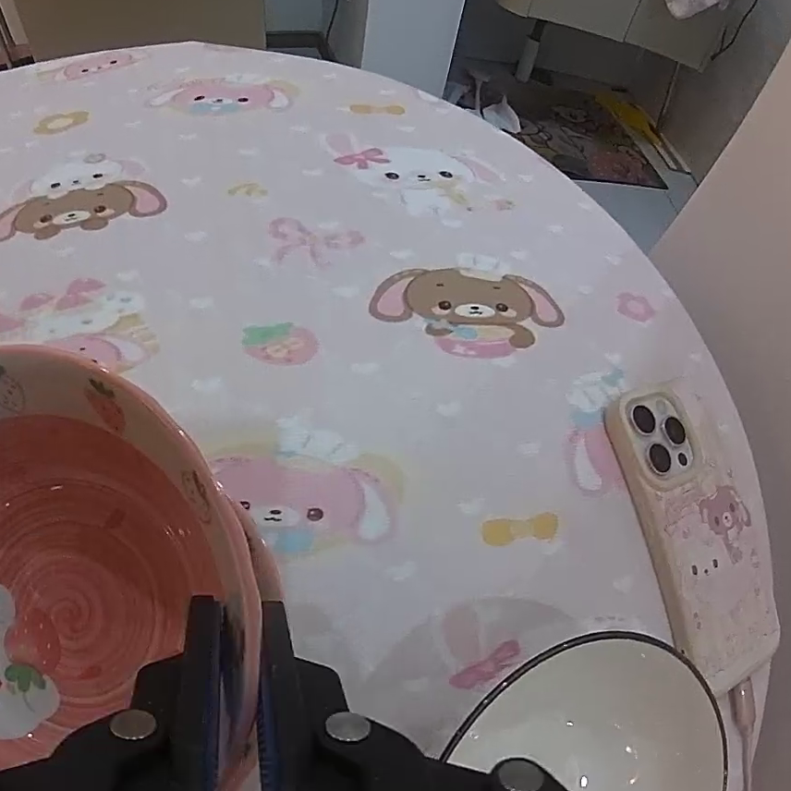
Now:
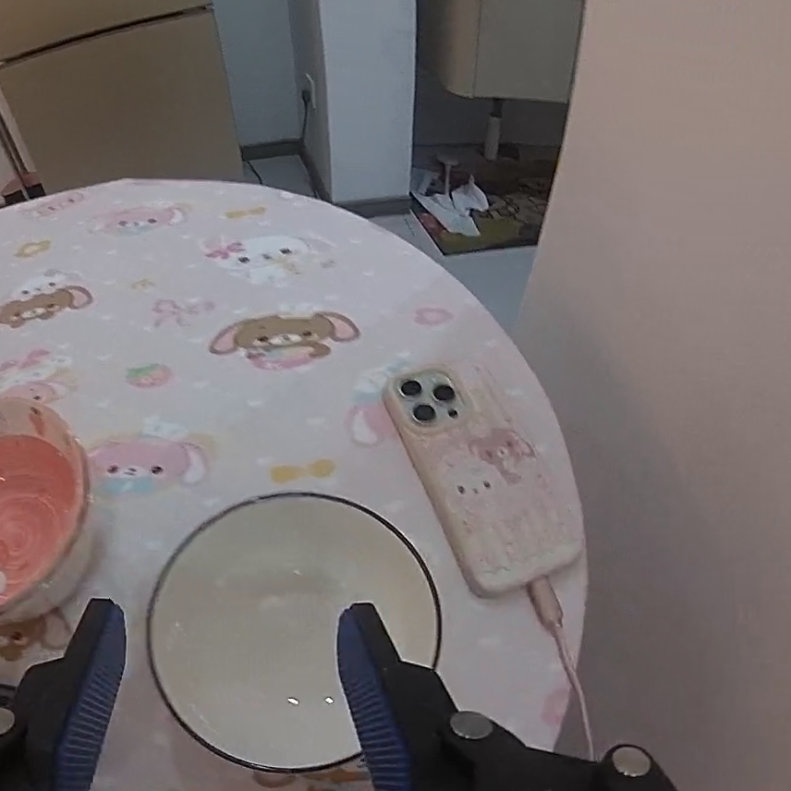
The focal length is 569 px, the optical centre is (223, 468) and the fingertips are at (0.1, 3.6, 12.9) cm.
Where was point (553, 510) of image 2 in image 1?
[762, 593]
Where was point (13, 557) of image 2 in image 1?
[68, 651]
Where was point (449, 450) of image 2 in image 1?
[684, 513]
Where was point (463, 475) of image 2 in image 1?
[696, 550]
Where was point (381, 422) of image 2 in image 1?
[603, 459]
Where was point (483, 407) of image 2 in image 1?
[709, 454]
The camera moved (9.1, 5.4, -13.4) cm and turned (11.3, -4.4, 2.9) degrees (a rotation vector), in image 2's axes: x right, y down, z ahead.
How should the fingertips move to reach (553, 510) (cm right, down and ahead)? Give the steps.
Same point in image 1: (762, 593)
Lens distortion: too large to triangulate
Estimated depth ≈ 27.1 cm
Right of the camera ≈ 17.9 cm
Down from the camera ≈ 2.3 cm
From the fingertips = (right, down, depth) - fingertips = (17.9, 2.3, 27.1) - (0.1, 3.6, 12.9) = (17.8, -1.3, 14.2) cm
If I closed now, would that point be between the fingertips? no
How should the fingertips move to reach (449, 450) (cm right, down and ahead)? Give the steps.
Same point in image 1: (684, 513)
Lens distortion: too large to triangulate
Estimated depth ≈ 29.9 cm
Right of the camera ≈ 12.6 cm
Down from the camera ≈ -1.0 cm
From the fingertips = (right, down, depth) - fingertips = (12.6, -1.0, 29.9) - (0.1, 3.6, 12.9) = (12.5, -4.6, 17.0) cm
If I closed now, would that point be between the fingertips? no
